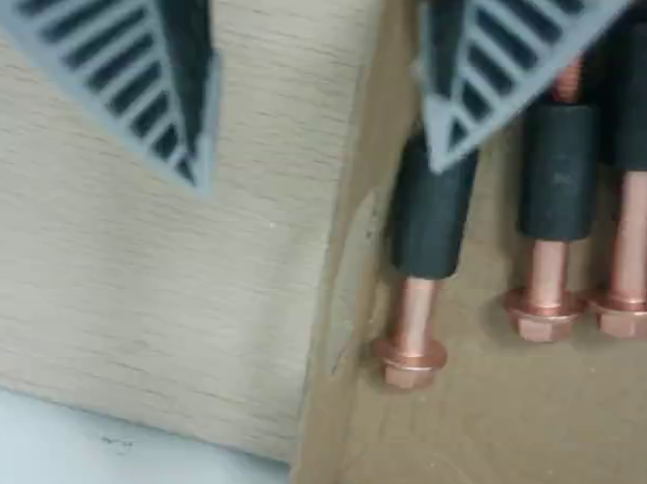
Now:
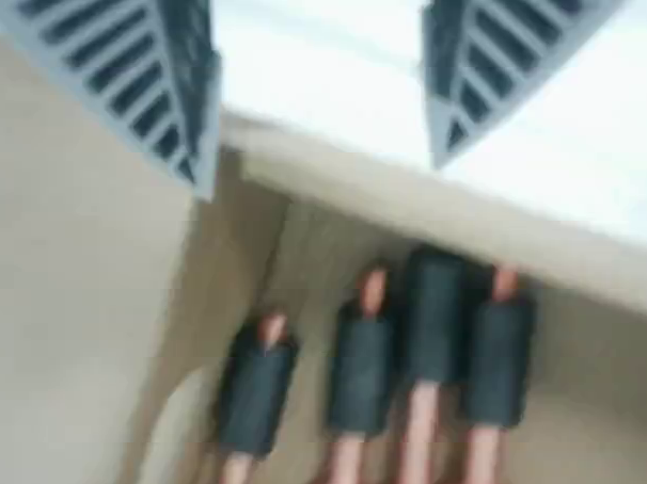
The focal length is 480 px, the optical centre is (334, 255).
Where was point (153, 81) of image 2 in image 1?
on the gripper
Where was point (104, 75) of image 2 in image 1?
on the gripper
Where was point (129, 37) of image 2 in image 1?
on the gripper
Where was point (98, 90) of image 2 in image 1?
on the gripper
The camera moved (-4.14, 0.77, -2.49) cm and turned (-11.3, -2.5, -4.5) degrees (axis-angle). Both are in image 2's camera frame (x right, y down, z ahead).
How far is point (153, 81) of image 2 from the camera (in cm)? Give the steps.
In image 1: it moves with the camera, so can't triangulate
Estimated depth ≈ 9.1 cm
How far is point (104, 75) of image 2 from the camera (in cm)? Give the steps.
In image 1: it moves with the camera, so can't triangulate
Estimated depth ≈ 8.8 cm
